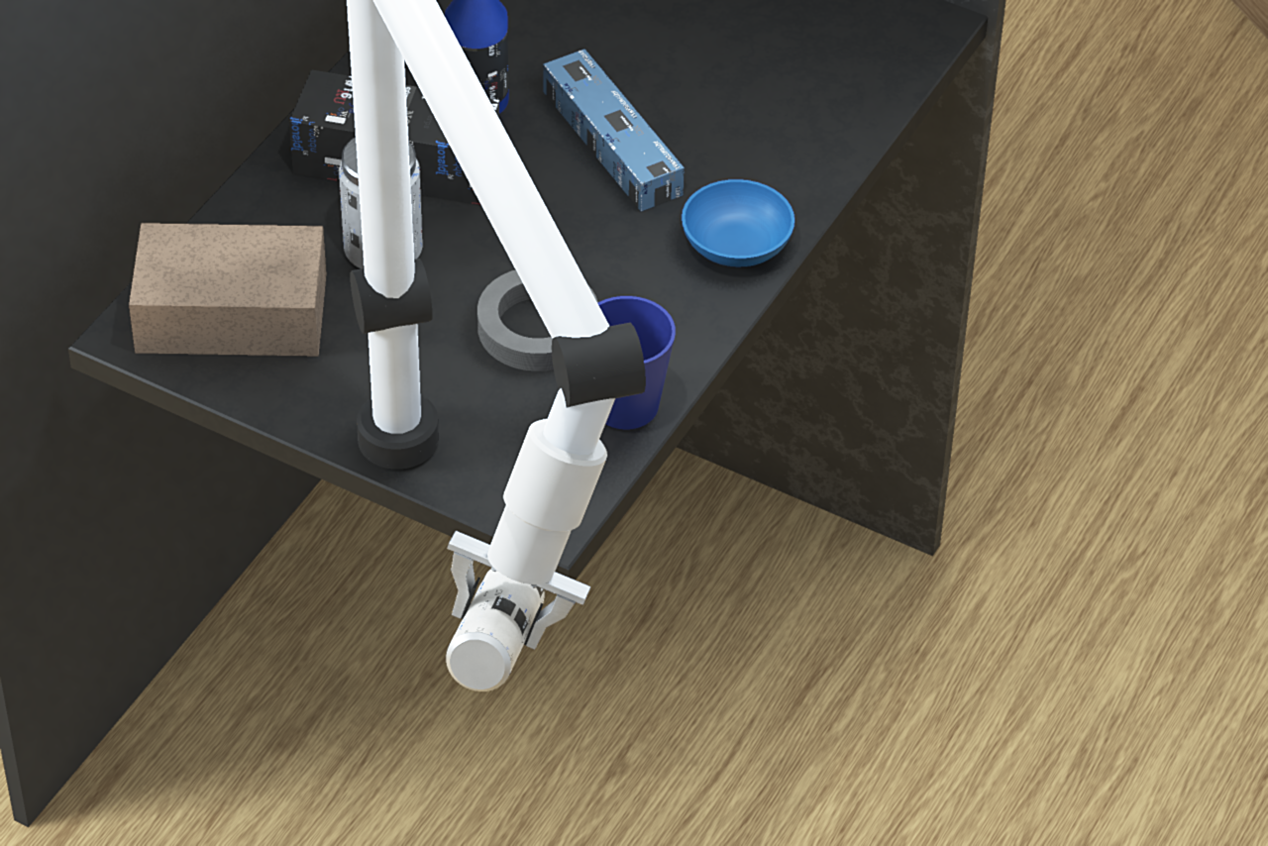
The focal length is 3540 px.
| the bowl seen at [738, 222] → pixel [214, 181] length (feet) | 2 |
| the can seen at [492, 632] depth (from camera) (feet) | 9 |
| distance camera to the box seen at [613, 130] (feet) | 11 |
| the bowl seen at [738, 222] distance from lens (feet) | 11 |
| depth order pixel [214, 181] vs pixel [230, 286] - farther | pixel [214, 181] |
